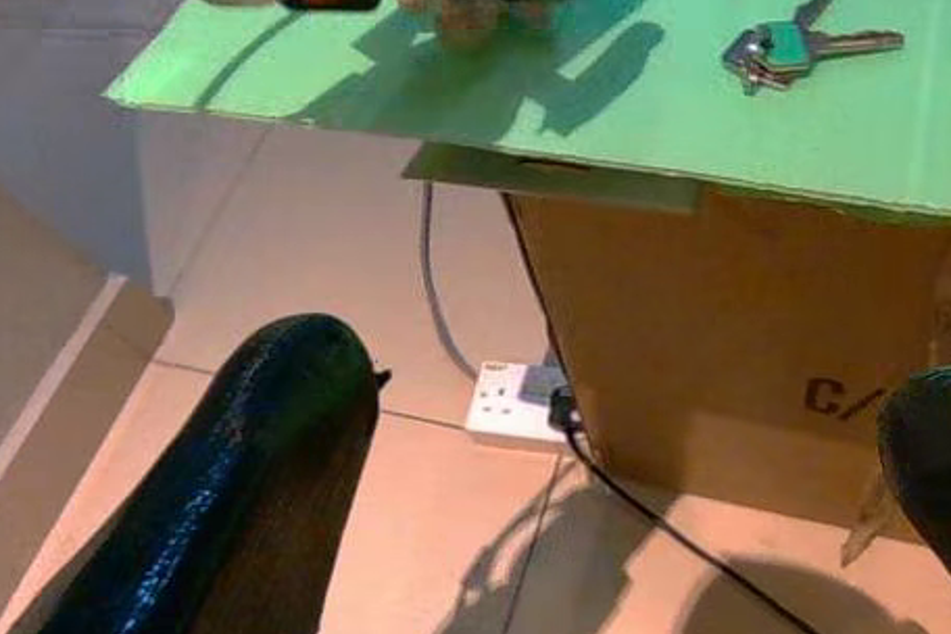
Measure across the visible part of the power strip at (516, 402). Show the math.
True size ≈ 8.2 cm
Edge pixels: (470, 402), (549, 402)
Size in pixels = 549 − 470 = 79 px
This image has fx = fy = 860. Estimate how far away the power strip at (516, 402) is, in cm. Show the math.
Distance = focal length × true size / size in pixels = 860 × 8.2 / 79 = 89.3 cm
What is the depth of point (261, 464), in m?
0.072
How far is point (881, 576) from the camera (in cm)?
73.4
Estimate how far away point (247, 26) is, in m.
0.348
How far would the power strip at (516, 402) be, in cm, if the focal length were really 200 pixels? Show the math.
Distance = focal length × true size / size in pixels = 200 × 8.2 / 79 = 20.8 cm
